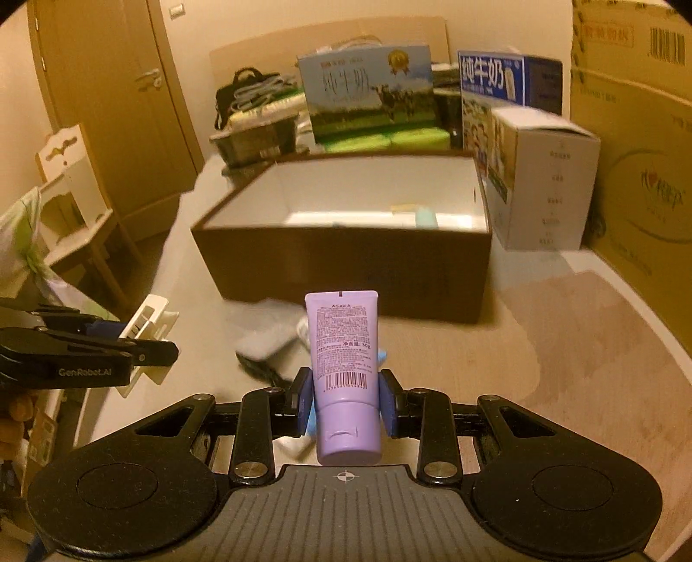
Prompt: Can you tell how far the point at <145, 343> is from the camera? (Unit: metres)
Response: 0.182 metres

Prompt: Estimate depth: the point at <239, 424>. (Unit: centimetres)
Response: 7.6 centimetres

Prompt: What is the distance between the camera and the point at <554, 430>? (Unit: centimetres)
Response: 6.5 centimetres

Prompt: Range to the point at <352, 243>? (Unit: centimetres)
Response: 30.7 centimetres

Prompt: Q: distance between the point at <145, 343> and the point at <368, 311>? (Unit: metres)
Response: 0.146 metres

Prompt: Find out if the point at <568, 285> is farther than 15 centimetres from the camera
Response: yes

